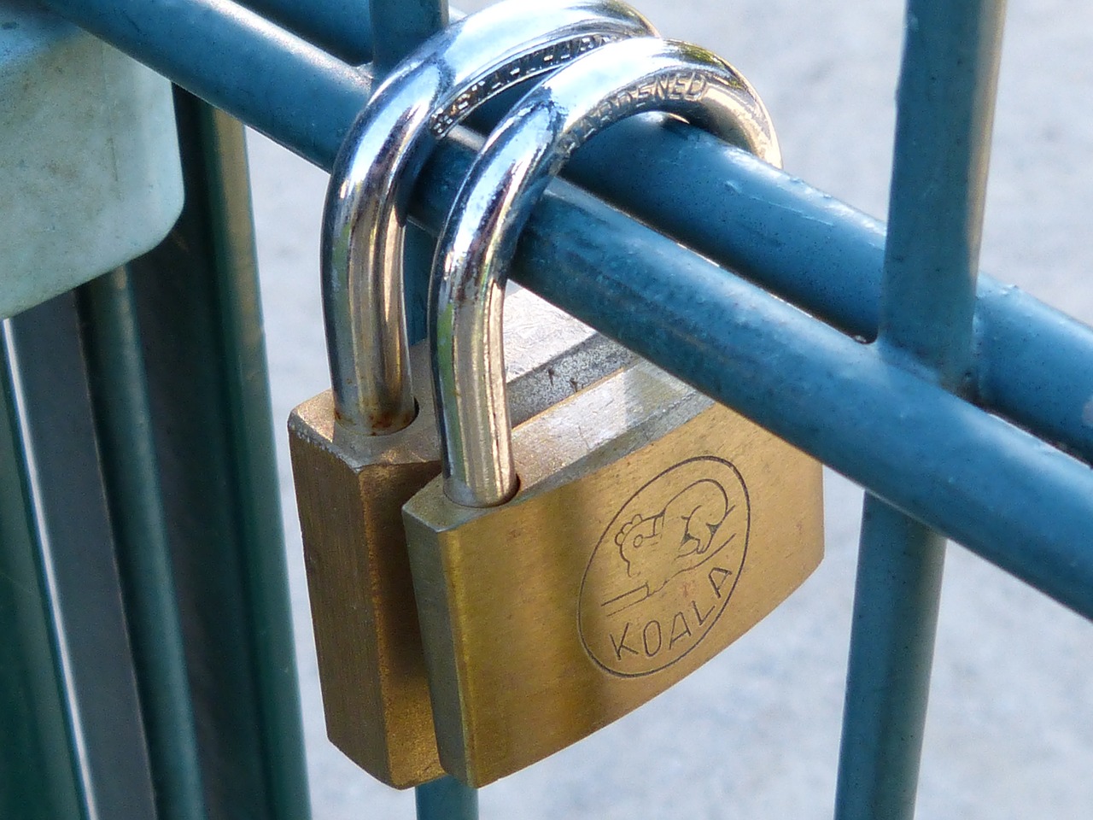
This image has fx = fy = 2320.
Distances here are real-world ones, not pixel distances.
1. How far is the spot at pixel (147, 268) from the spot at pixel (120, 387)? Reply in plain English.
The distance is about 1.5 cm.
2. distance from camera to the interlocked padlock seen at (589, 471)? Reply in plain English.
I'd estimate 22.5 cm.
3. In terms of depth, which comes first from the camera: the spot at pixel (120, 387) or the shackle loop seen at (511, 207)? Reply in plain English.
Closer: the shackle loop seen at (511, 207)
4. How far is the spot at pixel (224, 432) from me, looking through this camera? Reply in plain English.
It's about 27.6 cm away.
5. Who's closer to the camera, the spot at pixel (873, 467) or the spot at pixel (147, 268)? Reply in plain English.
Should be the spot at pixel (873, 467).
